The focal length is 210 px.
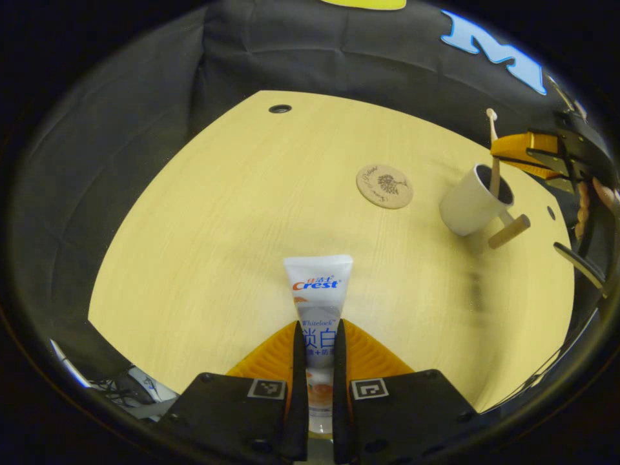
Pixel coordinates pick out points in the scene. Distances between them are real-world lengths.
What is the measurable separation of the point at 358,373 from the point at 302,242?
7.78 inches

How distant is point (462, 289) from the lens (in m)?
0.227

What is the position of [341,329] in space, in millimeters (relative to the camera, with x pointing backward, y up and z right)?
(-123, -73, 21)

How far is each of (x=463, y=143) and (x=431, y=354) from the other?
1.848ft

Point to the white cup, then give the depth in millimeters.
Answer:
(469, 203), 219 millimeters

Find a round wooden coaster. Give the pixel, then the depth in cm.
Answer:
(384, 186), 30.4 cm

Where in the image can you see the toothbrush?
(494, 171)

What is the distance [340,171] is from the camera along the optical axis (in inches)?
12.51

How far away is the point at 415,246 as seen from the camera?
260 mm

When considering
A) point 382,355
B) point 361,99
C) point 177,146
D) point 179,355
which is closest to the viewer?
point 382,355

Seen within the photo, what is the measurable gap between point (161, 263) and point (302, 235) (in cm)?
20.5

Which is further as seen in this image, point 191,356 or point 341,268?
point 191,356

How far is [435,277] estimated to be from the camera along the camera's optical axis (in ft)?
0.784

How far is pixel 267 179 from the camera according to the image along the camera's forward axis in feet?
1.005

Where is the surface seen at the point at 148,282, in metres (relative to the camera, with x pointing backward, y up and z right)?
(-0.215, -0.077, -0.226)

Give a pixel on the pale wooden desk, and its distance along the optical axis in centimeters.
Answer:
(223, 226), 26.5 centimeters

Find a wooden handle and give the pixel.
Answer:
(507, 230)

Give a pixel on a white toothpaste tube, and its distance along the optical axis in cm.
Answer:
(318, 290), 12.0 cm

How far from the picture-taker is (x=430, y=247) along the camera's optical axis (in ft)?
0.852

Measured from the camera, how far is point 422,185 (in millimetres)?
312

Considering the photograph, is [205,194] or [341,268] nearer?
[341,268]

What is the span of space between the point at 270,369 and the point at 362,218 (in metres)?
0.240

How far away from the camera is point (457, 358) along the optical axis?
17.6 centimetres
